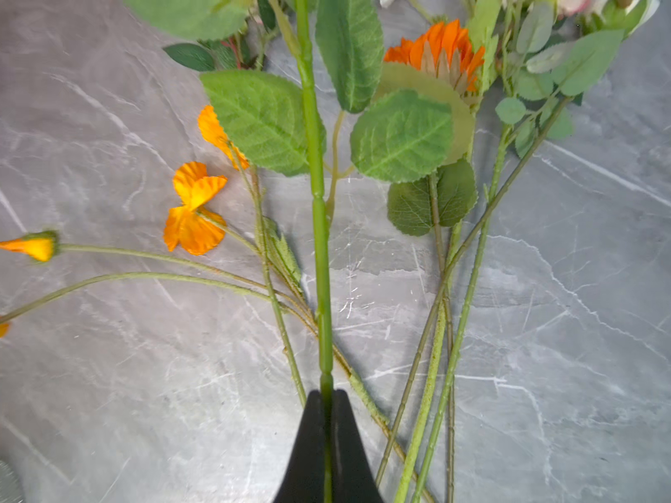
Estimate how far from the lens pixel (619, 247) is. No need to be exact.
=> Roughly 24 cm.
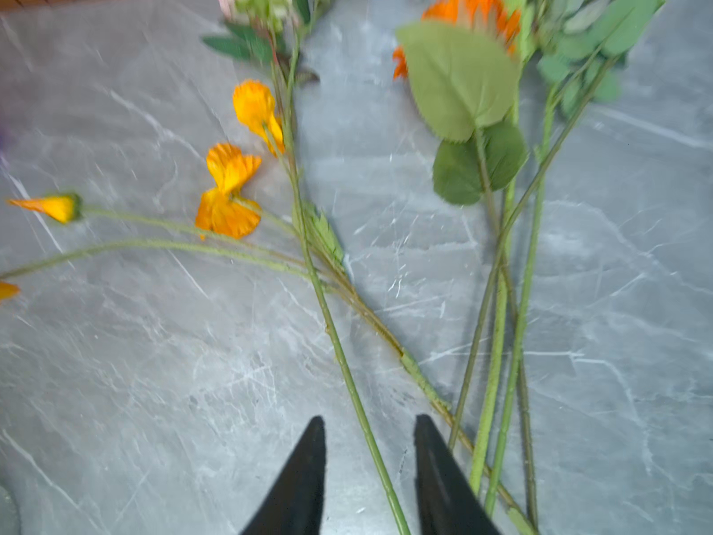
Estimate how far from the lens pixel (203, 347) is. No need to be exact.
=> Roughly 23 cm.
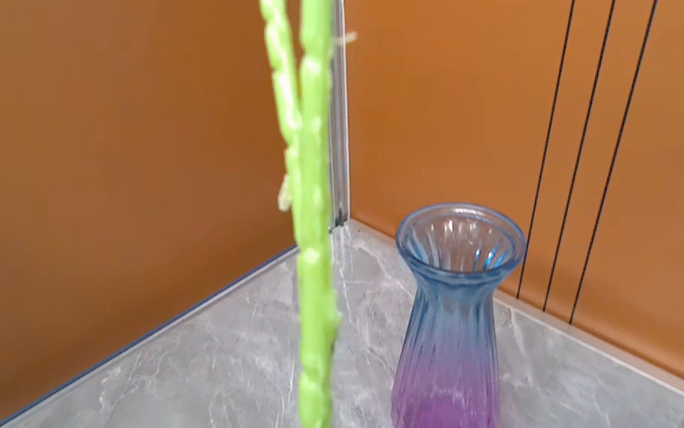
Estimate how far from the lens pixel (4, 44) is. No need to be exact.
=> Roughly 48 cm.
